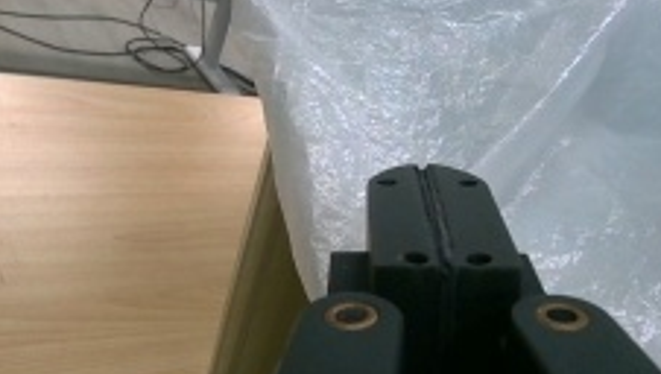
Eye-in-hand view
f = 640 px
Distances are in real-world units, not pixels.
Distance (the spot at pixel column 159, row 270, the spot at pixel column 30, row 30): 191.2 centimeters.
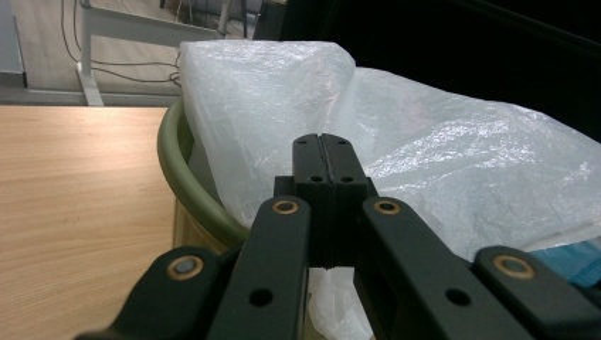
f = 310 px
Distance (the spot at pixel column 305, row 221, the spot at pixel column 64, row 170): 41.4 centimeters.
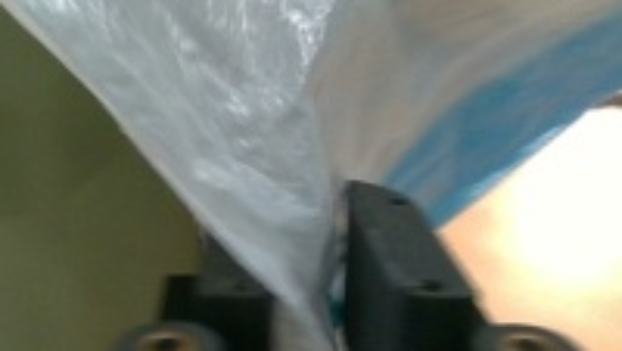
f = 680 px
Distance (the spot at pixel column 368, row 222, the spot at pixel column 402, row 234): 0.5 centimeters.
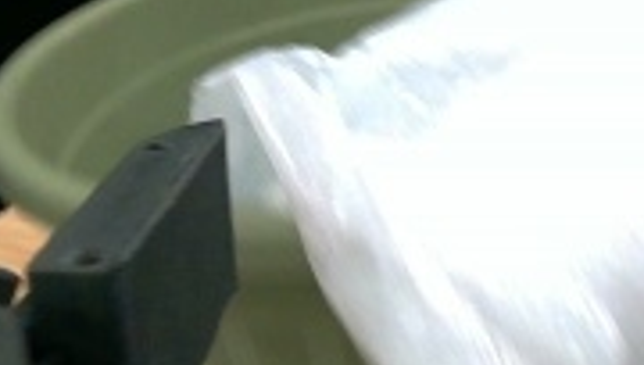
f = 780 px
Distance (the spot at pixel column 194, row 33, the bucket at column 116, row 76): 3.9 centimeters.
